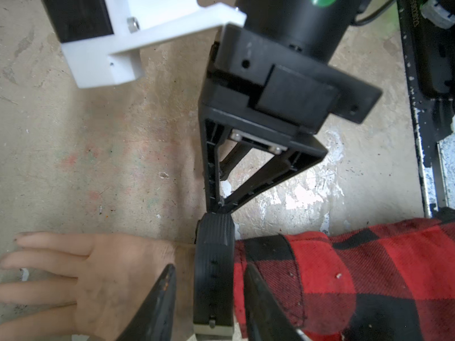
If I crop a thin strip at a time from the left side, which of the watch at pixel <213, 266> or the red plaid sleeve at pixel <354, 280> stays in the picture longer?
The red plaid sleeve.

To stop the red plaid sleeve at pixel <354, 280> from being pushed sideways into the watch at pixel <213, 266>, which side of the red plaid sleeve at pixel <354, 280> should a stopper go on, right or left, as the camera sees it?
Left.

